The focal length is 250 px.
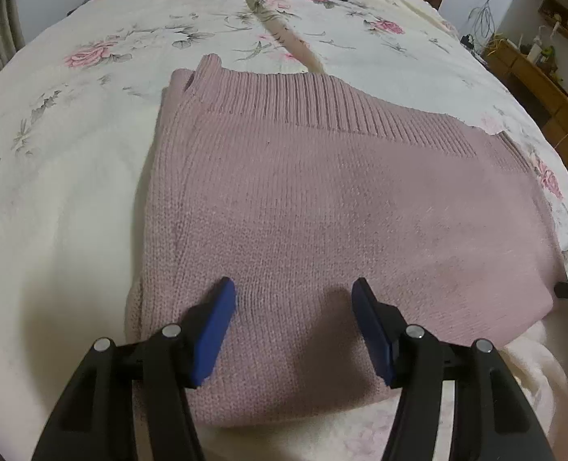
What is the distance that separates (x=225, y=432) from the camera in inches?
3.37

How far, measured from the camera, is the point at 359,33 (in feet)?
1.307

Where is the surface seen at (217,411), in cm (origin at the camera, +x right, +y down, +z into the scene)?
(-2.8, 7.5, 8.0)

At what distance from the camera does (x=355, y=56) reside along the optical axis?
321 millimetres

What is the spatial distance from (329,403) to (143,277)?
0.330ft

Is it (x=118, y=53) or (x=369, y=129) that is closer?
(x=369, y=129)

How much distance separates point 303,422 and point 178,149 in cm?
16.0

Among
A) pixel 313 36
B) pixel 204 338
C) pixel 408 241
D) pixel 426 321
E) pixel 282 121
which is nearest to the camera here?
pixel 204 338

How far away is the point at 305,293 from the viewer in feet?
0.382

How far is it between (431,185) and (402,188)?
34mm

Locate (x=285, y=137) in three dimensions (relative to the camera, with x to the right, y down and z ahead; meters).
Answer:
(0.001, -0.064, 0.163)

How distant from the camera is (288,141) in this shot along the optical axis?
161 mm

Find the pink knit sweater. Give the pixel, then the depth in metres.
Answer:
[333, 199], 0.145 metres

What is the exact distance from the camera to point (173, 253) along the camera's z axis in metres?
0.109

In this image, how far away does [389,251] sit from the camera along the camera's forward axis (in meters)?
0.135

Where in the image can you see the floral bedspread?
[68, 199]

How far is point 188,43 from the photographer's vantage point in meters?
0.251

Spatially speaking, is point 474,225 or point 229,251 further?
point 474,225

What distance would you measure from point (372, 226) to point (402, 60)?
1.410ft
